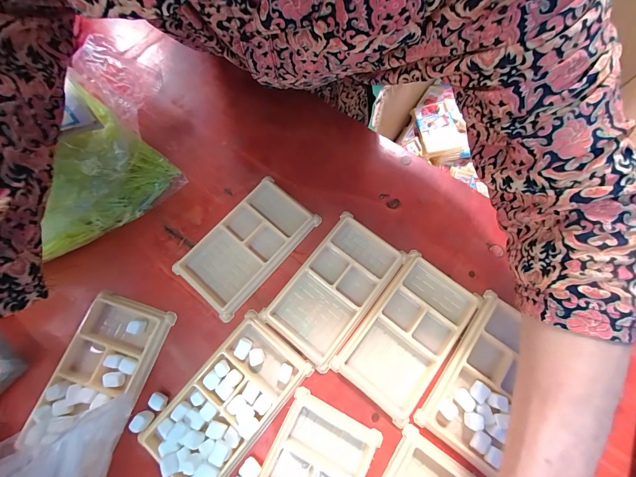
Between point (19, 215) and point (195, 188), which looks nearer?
point (19, 215)

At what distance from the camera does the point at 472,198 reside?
31.4cm

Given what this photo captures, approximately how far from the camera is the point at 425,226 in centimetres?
30.2

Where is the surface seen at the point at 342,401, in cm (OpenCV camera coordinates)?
(2.2, 14.3, 25.3)

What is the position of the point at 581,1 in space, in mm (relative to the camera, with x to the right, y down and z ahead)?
(128, -114, 139)

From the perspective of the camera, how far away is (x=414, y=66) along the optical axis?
23.6 centimetres

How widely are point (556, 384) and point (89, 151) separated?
407 mm

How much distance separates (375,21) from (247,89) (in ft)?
0.729

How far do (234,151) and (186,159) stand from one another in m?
0.057

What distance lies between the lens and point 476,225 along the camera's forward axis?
304 mm

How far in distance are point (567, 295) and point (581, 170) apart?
7.4cm

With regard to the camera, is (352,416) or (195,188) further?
(195,188)

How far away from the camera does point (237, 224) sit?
306 mm

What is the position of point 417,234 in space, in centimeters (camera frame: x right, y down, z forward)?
(10.4, -0.4, 30.0)

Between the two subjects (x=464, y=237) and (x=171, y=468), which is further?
(x=464, y=237)

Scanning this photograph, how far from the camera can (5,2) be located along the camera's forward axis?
0.159 m

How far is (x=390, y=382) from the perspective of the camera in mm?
259

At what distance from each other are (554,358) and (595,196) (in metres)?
0.099

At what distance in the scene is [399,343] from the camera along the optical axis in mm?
268

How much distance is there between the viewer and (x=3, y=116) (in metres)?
0.161

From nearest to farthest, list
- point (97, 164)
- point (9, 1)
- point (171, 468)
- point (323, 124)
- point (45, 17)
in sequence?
1. point (9, 1)
2. point (45, 17)
3. point (171, 468)
4. point (97, 164)
5. point (323, 124)

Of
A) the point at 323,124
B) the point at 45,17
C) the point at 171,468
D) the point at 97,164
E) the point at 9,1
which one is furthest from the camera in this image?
the point at 323,124

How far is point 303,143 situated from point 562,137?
242 millimetres
